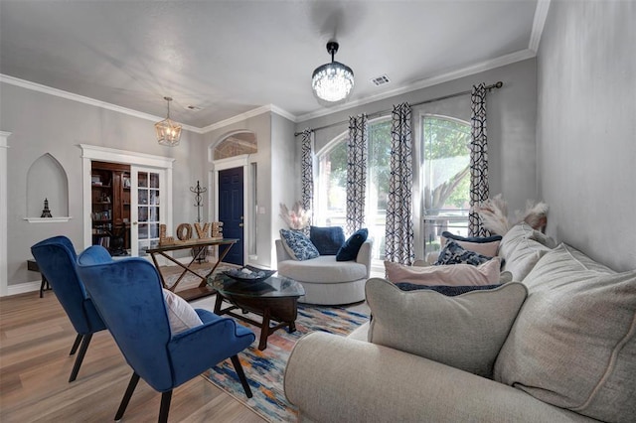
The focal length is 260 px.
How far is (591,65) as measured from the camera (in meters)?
1.37

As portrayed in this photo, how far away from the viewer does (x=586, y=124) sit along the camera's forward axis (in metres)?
1.45

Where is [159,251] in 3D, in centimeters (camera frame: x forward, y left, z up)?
(308, 186, -47)

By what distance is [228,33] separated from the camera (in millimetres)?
2770

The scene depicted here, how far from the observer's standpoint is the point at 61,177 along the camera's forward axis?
4.12 metres

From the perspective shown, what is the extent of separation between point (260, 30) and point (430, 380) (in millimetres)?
3228

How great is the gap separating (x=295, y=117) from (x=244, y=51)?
2.18 m

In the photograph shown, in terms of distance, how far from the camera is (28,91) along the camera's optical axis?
12.2ft

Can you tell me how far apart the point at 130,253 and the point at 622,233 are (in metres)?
6.31

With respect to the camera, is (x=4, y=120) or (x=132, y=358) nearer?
(x=132, y=358)

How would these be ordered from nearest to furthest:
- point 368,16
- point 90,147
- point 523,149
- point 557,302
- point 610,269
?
point 557,302 → point 610,269 → point 368,16 → point 523,149 → point 90,147

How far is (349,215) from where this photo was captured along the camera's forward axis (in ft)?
14.5

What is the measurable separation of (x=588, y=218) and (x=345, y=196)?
3.46 m

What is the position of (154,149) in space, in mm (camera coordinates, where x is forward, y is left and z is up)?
(5117, 3197, 1215)

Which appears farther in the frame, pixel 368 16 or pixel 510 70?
pixel 510 70

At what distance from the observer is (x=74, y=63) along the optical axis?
129 inches

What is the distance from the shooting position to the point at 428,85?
381 cm

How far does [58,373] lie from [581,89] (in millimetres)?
3833

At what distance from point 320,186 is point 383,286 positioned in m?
4.27

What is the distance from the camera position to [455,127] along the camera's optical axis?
12.1ft

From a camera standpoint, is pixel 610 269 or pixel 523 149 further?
pixel 523 149

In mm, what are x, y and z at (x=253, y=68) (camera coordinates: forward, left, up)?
(3467, 849, 1903)

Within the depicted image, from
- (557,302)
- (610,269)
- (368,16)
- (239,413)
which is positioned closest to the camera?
(557,302)
